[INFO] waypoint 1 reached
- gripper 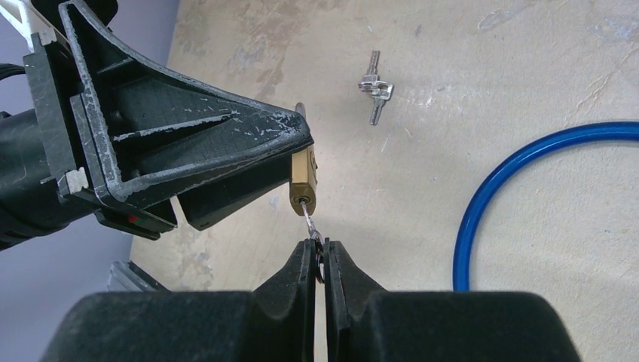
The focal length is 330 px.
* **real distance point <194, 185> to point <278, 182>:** 53 millimeters
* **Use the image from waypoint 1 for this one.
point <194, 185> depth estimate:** 139 millimeters
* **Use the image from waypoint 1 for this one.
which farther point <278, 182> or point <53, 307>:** Point <53, 307>
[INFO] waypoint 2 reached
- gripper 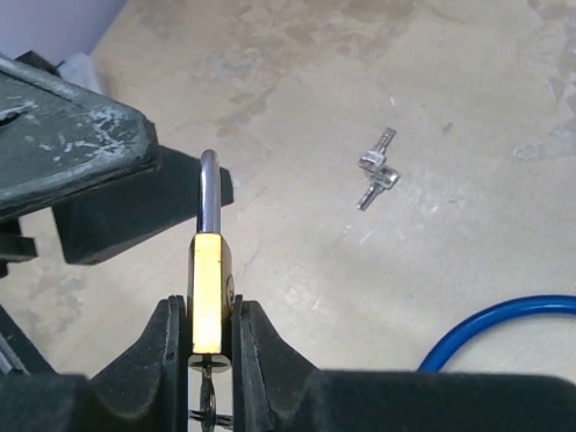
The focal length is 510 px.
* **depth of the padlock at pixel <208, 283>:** 124 millimeters
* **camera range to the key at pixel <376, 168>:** 423 millimeters
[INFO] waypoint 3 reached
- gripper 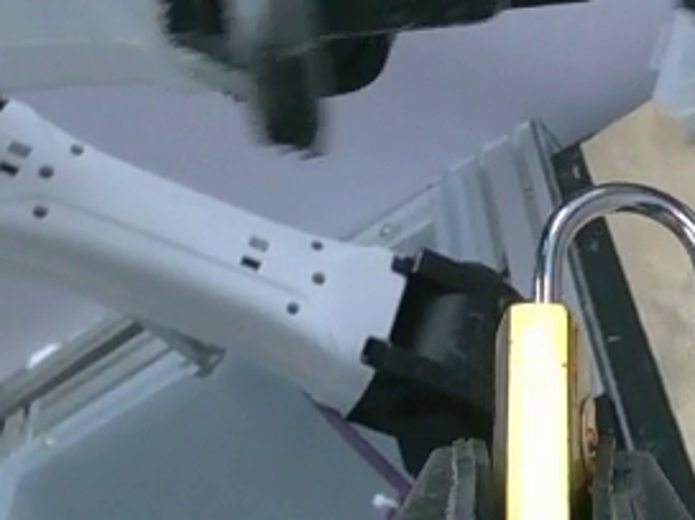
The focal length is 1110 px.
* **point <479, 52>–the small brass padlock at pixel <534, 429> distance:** 667 millimeters
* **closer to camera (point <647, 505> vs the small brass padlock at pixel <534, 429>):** Point <647, 505>
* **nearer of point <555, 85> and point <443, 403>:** Point <443, 403>
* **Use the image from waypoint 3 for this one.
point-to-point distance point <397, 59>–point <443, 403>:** 344 millimeters
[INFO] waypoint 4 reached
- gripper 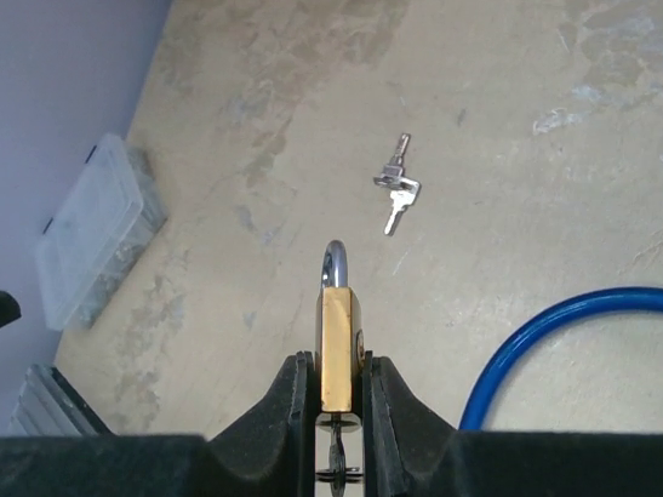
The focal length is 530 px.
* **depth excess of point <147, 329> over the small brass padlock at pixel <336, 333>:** 422 millimeters
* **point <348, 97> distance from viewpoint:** 426 millimeters
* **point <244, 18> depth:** 555 millimeters
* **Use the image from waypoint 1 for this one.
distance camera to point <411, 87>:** 296 millimeters
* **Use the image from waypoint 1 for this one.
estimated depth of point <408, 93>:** 296 millimeters
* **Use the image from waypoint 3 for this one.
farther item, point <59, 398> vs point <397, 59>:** Point <59, 398>
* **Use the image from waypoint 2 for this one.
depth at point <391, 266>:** 392 millimeters
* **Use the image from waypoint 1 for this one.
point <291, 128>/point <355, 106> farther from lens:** Point <355, 106>
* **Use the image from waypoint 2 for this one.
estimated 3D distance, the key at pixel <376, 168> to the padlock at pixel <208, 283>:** 317 millimeters
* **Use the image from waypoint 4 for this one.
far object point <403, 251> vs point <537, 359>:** Point <403, 251>
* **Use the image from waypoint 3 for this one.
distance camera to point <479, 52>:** 764 millimeters
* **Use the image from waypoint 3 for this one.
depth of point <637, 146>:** 713 millimeters
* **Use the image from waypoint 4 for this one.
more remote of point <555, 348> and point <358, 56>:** Point <358, 56>
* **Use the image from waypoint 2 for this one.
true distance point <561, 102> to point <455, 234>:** 122 millimeters
